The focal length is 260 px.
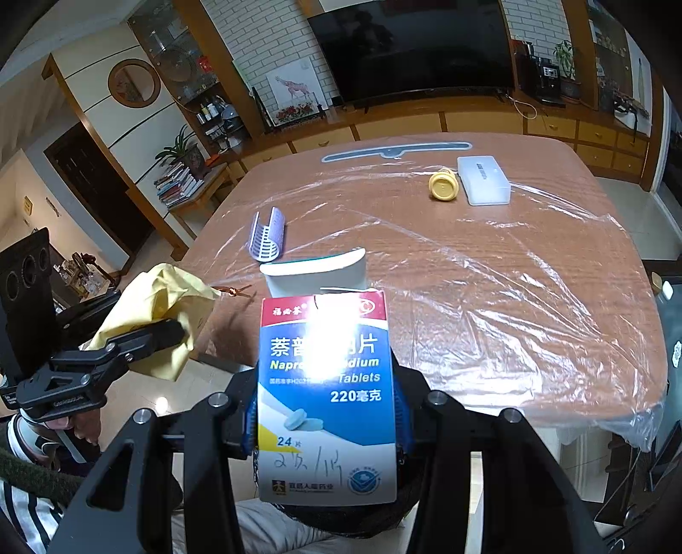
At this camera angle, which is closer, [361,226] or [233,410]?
[233,410]

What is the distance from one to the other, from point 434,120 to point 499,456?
5.762ft

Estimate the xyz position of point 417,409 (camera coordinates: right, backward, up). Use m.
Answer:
(0.029, -0.075, -0.039)

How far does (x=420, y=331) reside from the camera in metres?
0.21

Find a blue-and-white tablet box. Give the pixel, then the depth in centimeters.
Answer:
(325, 395), 7.9 centimeters

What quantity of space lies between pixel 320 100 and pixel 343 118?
0.44m

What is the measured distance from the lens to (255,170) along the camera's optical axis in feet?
1.83

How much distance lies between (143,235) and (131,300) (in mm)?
3736

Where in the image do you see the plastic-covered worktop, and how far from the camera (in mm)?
[511, 290], 192 mm

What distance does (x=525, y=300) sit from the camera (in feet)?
0.59

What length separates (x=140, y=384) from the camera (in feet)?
4.73

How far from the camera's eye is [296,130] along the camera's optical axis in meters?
1.70

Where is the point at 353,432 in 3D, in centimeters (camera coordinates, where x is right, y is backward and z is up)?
(0.8, -7.2, -4.5)

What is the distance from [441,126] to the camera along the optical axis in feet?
4.30

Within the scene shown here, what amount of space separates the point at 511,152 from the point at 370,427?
443 mm

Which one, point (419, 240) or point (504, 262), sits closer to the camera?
point (504, 262)

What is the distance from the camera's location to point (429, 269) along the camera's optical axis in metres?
0.24

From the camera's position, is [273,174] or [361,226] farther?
[273,174]

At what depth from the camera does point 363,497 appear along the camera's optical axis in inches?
2.45
